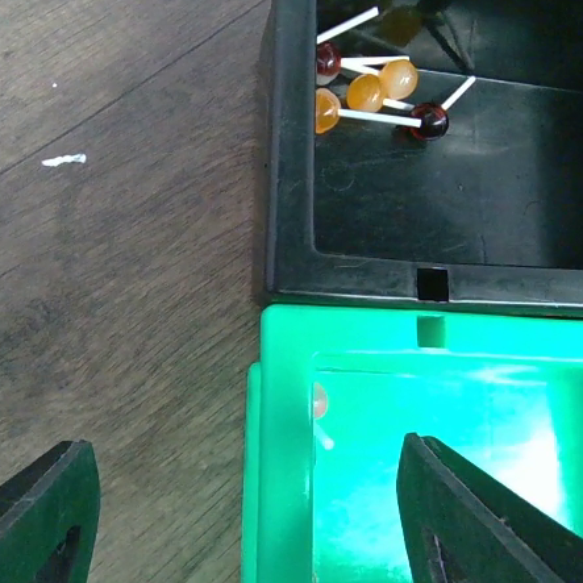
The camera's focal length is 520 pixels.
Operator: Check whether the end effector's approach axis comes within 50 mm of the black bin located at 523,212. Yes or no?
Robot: No.
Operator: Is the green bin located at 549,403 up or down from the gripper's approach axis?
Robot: Move the gripper down.
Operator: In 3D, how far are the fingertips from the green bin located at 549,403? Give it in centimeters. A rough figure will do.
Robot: The green bin located at 549,403 is 15 cm away.
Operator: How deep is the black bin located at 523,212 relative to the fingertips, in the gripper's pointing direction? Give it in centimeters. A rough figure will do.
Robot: About 13 cm.
